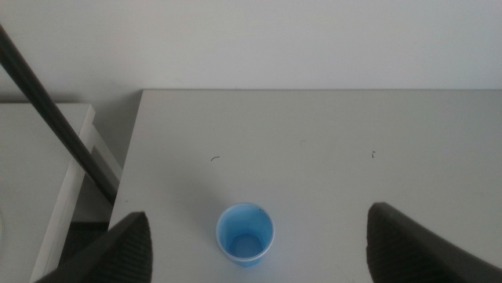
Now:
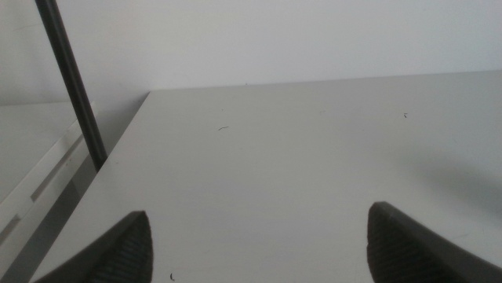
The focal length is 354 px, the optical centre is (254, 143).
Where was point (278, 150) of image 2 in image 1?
[262, 196]
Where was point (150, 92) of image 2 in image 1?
[142, 91]
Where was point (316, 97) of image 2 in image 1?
[300, 115]
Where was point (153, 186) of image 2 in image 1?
[161, 237]
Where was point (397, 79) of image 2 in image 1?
[379, 91]
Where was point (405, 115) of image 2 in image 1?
[374, 154]
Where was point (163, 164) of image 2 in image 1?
[166, 208]
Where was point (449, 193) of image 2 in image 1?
hidden
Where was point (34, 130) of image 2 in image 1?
[42, 146]
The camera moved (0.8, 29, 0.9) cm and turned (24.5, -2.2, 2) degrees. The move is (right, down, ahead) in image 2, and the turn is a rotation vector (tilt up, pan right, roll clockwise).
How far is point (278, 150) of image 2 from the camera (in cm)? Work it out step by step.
Match in image 1: (262, 196)
Lens distortion: small
With the camera's turn undone = (262, 196) rotated by (-24.5, 2.2, -2) degrees = (284, 373)
Shift in y = 373 - 150 = 223 px
Pixels from centre = 373 - 143 = 230 px
Depth = (focal length * move down - pixels from centre * move ahead) / shift = (354 * 29 - 230 * 0.9) / 223 = (10266 - 207) / 223 = 10059 / 223 = 45.1 cm
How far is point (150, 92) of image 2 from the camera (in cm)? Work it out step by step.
Match in image 1: (142, 91)
Lens distortion: small
With the camera's turn undone = (142, 91) rotated by (-24.5, 2.2, -2) degrees = (155, 249)
Shift in y = 249 - 92 = 157 px
Pixels from centre = 249 - 143 = 106 px
Depth = (focal length * move down - pixels from centre * move ahead) / shift = (354 * 29 - 106 * 0.9) / 157 = (10266 - 95.4) / 157 = 10170.6 / 157 = 64.8 cm
